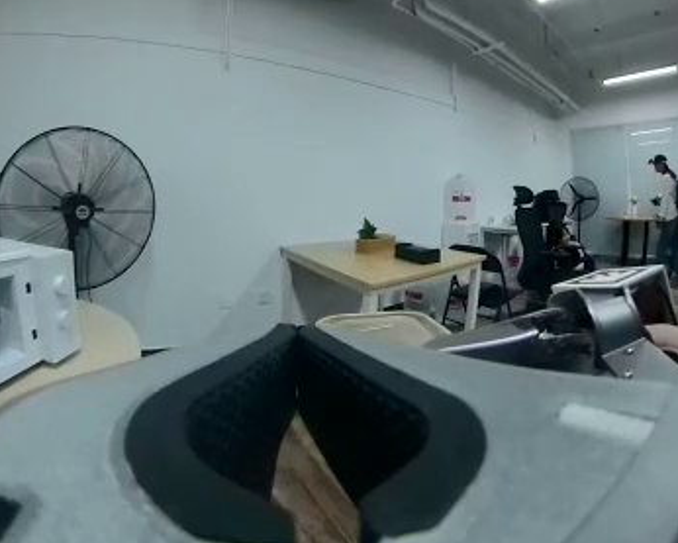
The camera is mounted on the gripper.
Prompt: Check whether the distance from the camera to point (432, 291) exceeds 2 metres.
Response: yep

Prompt: What's farther from the viewpoint: point (398, 112) or point (251, 181)?
Response: point (398, 112)

Prompt: How much distance separates the camera from point (249, 195)?
Response: 1.97 metres

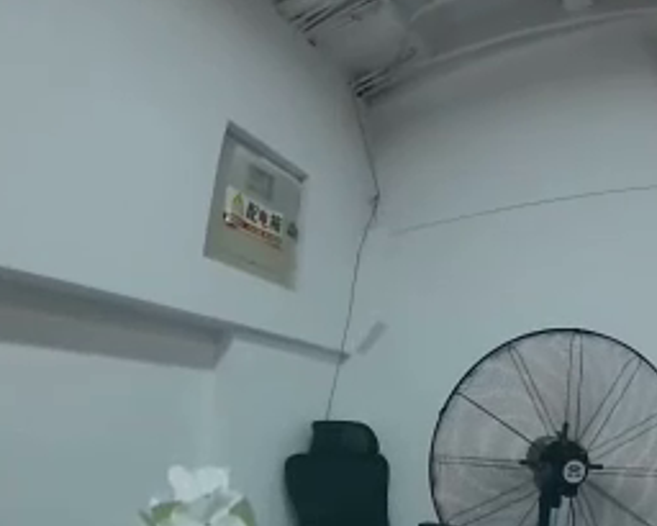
Prompt: Check whether the distance from the camera to point (440, 98) exceeds 1.3 metres.
Response: yep

Prompt: What's farther from the viewpoint: point (419, 419) or point (83, 191)?
Response: point (419, 419)

Prompt: How much distance separates the camera from point (311, 301)?
Response: 1.71 metres

